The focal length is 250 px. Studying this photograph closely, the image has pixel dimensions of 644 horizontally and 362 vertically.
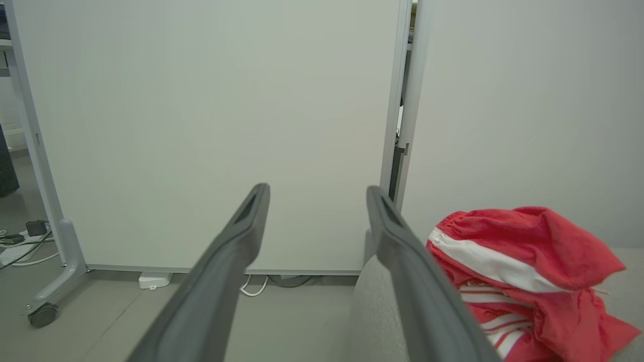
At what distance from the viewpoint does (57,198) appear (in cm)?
70.7

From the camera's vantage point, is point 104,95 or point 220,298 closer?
point 220,298

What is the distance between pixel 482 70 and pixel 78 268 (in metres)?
1.316

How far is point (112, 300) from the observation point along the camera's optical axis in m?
0.739

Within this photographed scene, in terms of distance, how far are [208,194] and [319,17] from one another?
1.792ft

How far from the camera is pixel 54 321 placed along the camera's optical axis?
651 mm

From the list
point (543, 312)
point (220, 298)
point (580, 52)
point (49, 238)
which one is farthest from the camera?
point (49, 238)

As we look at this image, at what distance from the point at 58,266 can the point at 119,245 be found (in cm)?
39.2

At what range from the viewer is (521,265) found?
23.4 cm

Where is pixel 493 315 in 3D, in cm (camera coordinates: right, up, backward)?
(19.2, -15.0, -26.3)

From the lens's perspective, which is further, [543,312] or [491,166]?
[491,166]

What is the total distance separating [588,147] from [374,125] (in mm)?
627

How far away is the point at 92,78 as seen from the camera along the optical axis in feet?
1.964

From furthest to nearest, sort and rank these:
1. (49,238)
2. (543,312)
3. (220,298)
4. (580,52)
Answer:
(49,238) → (580,52) → (543,312) → (220,298)

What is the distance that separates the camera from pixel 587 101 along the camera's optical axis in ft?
2.031

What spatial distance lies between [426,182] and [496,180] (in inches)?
8.06

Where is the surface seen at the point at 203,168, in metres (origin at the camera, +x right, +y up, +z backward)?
(-0.322, 0.031, -0.681)

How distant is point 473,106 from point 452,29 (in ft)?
0.645

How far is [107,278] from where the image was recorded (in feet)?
2.714

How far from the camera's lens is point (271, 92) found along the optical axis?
620mm

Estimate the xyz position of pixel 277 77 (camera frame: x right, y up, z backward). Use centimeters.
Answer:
(-10.4, 25.3, -60.9)

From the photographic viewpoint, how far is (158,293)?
779mm

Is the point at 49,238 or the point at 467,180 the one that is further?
the point at 49,238
